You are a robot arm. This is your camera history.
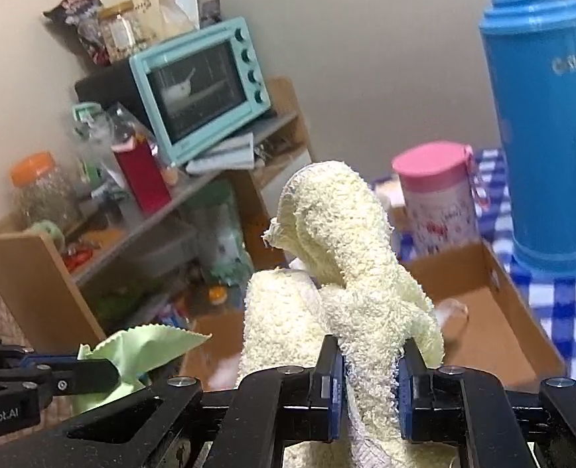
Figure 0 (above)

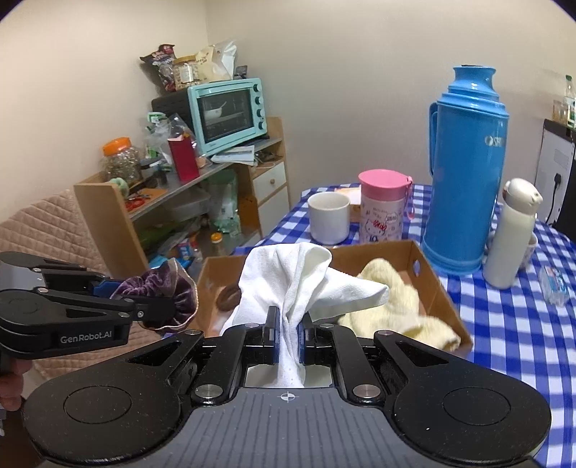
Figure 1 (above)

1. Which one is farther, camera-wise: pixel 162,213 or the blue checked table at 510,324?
Pixel 162,213
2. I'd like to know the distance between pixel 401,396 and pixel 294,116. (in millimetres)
Approximately 1302 millimetres
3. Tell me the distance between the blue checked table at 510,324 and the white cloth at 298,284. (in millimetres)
Approximately 394 millimetres
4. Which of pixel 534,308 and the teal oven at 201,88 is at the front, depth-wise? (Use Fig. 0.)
Pixel 534,308
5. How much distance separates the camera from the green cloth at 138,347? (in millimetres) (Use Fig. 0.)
Approximately 263 millimetres
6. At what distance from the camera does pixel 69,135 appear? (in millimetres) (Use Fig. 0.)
Approximately 1232 millimetres
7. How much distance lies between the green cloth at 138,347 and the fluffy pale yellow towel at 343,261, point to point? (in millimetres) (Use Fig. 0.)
Approximately 163 millimetres
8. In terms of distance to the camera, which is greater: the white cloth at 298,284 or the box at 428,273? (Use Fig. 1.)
The box
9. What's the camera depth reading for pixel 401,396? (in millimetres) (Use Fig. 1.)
Approximately 52 millimetres
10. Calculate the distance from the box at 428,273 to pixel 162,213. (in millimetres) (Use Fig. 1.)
Approximately 993 millimetres
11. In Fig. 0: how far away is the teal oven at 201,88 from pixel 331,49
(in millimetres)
Approximately 375 millimetres
